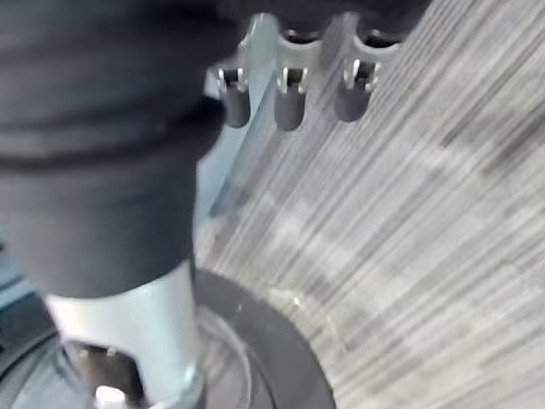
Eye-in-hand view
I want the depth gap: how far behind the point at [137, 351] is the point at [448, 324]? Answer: 0.563 meters
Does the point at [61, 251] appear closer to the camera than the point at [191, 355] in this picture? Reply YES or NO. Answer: YES
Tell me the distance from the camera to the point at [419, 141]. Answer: 0.565 meters
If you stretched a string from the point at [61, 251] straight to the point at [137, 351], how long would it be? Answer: 0.048 meters
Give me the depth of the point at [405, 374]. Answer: 0.773 meters
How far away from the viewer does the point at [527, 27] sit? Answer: 0.441 meters
